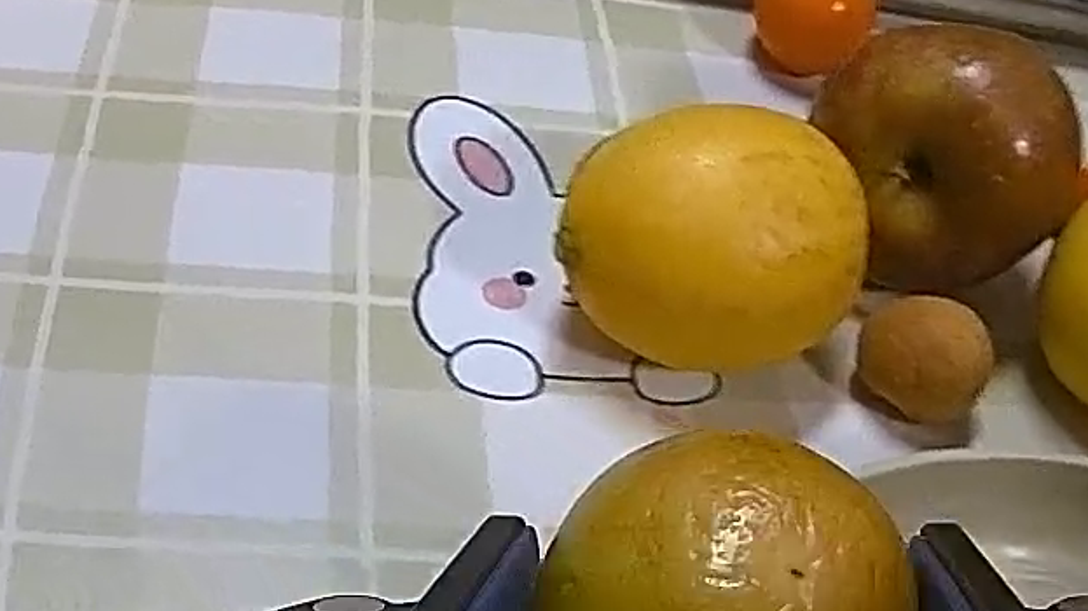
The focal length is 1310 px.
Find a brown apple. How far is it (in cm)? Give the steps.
Position in the image: (957, 128)
Edge pixels: (913, 26), (1000, 271)
Size in the image = sqrt((1000 - 913)**2 + (271 - 26)**2) = 260 px
True size ~ 5.8 cm
Depth = focal length * true size / size in the image = 1310 * 5.8 / 260 = 29.2 cm
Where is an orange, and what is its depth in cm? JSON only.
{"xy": [723, 592], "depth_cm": 12.6}
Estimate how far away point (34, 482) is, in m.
0.209
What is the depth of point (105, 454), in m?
0.219
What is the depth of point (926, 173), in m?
0.285
